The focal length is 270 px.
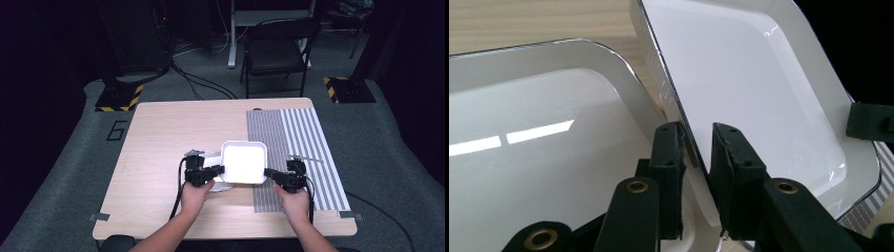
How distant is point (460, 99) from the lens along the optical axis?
0.140 meters

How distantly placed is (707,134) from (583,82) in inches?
3.63

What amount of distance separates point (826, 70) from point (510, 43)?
8.53 inches

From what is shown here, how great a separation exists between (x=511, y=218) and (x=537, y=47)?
0.093m

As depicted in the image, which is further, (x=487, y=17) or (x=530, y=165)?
(x=487, y=17)

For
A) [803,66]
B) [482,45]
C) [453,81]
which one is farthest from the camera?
[803,66]

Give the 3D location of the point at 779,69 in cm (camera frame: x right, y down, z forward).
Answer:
(7.9, -4.1, 19.6)

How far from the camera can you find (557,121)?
0.159 meters

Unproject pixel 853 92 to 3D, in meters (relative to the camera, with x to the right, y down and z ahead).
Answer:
(0.298, -0.056, 0.434)

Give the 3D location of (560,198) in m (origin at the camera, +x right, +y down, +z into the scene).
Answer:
(-0.058, 0.038, 0.140)

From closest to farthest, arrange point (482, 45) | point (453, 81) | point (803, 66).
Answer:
point (453, 81), point (482, 45), point (803, 66)

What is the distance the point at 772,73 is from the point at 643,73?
0.098 meters

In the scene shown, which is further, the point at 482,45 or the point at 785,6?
the point at 785,6

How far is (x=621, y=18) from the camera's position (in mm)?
237

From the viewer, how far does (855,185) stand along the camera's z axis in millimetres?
174

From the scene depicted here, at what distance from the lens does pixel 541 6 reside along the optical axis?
0.201 metres

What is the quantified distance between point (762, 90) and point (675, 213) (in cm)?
12.8

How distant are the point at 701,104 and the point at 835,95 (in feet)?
0.351

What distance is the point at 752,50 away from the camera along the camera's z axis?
190 millimetres

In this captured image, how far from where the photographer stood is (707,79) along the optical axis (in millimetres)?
163

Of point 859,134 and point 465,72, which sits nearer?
point 465,72

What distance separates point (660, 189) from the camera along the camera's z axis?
0.247 ft

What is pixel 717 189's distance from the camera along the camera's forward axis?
0.291 ft
